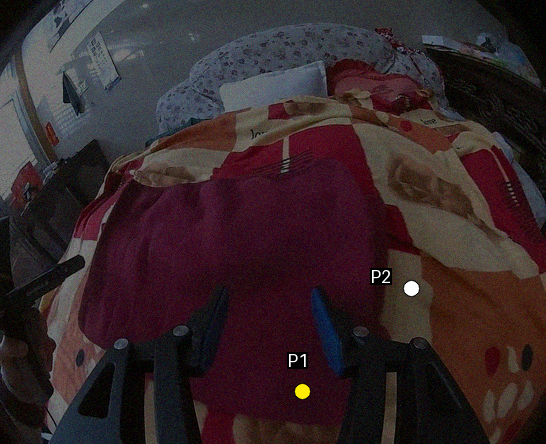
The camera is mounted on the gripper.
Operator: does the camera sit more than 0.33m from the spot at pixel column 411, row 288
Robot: No
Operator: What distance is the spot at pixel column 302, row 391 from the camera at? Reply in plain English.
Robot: Roughly 0.112m from the viewpoint.
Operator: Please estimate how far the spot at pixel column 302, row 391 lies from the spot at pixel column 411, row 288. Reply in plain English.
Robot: The distance is about 0.118m.
